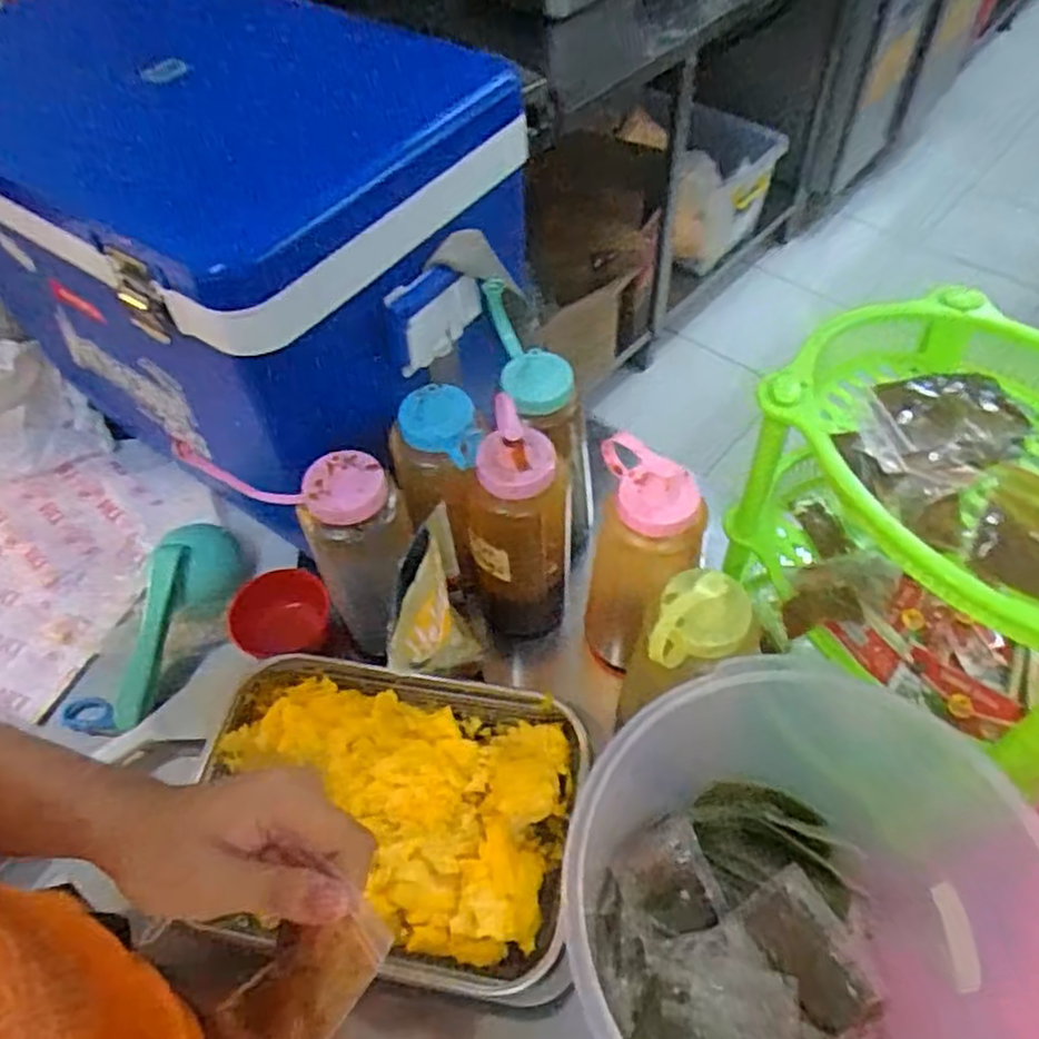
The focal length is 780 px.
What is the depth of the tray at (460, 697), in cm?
59.4
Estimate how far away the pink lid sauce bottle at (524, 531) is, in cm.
68.0
